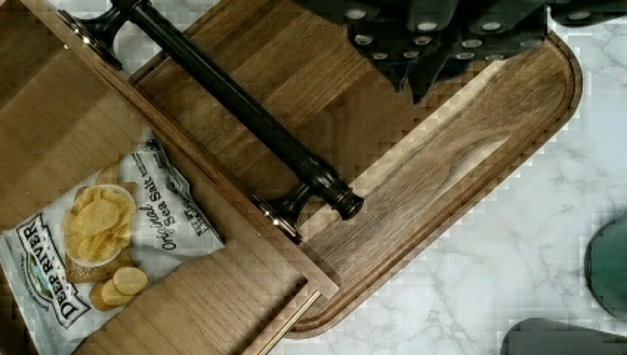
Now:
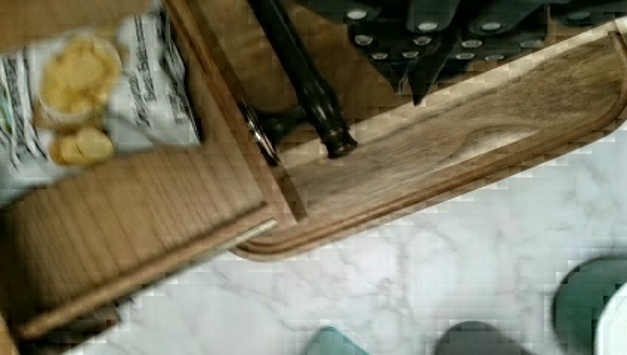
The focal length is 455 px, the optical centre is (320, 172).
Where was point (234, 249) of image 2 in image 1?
[286, 333]
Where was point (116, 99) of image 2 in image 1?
[139, 234]
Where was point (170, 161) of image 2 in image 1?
[201, 272]
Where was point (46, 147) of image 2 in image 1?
[88, 298]
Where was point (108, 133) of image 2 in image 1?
[139, 266]
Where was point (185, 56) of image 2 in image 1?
[186, 173]
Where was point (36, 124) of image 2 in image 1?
[73, 281]
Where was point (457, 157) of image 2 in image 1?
[451, 180]
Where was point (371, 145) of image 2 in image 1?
[374, 195]
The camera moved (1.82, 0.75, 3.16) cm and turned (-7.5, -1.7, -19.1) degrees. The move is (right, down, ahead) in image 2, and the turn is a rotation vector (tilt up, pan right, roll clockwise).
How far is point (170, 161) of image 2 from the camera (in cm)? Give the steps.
Same point in image 1: (201, 272)
Lens distortion: small
Without the rotation = (201, 272) rotated by (7.5, 1.7, 19.1) degrees = (201, 171)
Disparity in x = 201 − 170 = 31 px
Pixels from centre = 201 − 320 = -119 px
Depth = (focal length × move right − pixels from centre × move ahead) / disparity = (455 × 1.82 − (-119) × 3.16) / 31 = (828.1 − (-376.04)) / 31 = 1204.14 / 31 = 38.8 cm
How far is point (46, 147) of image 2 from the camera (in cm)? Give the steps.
Same point in image 1: (88, 298)
Lens distortion: small
Without the rotation = (88, 298) rotated by (7.5, 1.7, 19.1) degrees = (90, 158)
Disparity in x = 90 − 46 = 44 px
Pixels from centre = 90 − 320 = -230 px
Depth = (focal length × move right − pixels from centre × move ahead) / disparity = (455 × 1.82 − (-230) × 3.16) / 44 = (828.1 − (-726.8)) / 44 = 1554.9 / 44 = 35.3 cm
